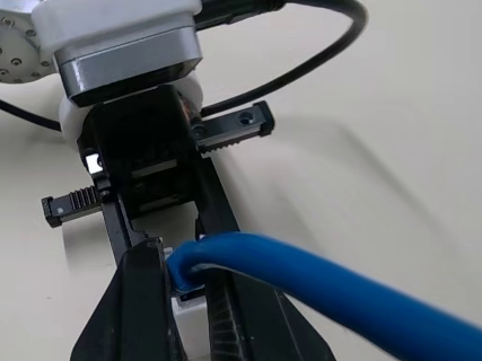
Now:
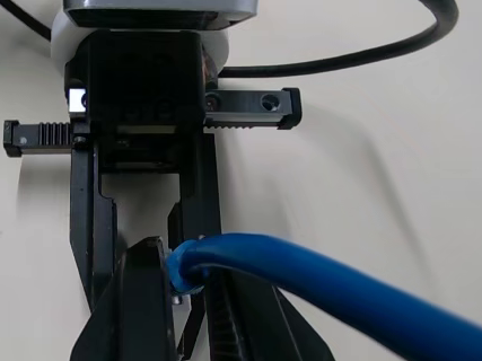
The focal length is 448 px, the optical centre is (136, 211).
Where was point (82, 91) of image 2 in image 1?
[96, 155]
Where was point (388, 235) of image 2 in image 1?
[389, 200]
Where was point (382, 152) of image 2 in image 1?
[360, 135]
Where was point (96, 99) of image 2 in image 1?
[109, 157]
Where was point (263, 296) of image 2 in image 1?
on the gripper
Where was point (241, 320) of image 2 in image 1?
on the gripper
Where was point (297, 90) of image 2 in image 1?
[264, 102]
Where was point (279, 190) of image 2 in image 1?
[282, 191]
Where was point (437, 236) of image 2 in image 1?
[433, 189]
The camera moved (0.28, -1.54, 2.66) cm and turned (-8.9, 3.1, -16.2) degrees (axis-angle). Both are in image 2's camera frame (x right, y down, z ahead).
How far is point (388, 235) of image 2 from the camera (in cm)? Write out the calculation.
Match in image 1: (389, 200)
Lens distortion: small
Without the rotation = (389, 200) rotated by (8.9, -3.1, 16.2) degrees = (362, 198)
Parallax in y = 198 - 235 = -37 px
Pixels from centre = 198 - 211 = -13 px
Depth = (focal length · move down - pixels from centre · move ahead) / parallax = (448 · (-1.54) - (-13) · 2.66) / (-37) = (-689.92 - (-34.58)) / (-37) = -655.34 / (-37) = 17.7 cm
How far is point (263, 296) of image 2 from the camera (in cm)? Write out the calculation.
Match in image 1: it moves with the camera, so can't triangulate
Estimated depth ≈ 7.2 cm
